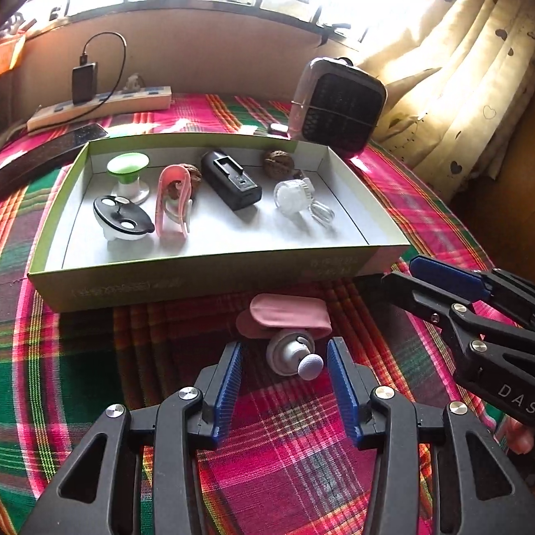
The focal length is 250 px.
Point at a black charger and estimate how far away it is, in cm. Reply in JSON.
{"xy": [231, 179], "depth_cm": 18.1}
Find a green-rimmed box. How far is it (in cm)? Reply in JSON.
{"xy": [219, 280], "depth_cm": 12.9}
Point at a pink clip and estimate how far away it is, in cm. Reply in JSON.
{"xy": [173, 197], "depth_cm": 14.9}
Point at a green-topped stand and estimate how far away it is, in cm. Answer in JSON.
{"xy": [129, 168], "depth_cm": 14.1}
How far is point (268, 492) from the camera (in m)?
0.09
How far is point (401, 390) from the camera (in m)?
0.14
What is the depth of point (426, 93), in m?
0.44
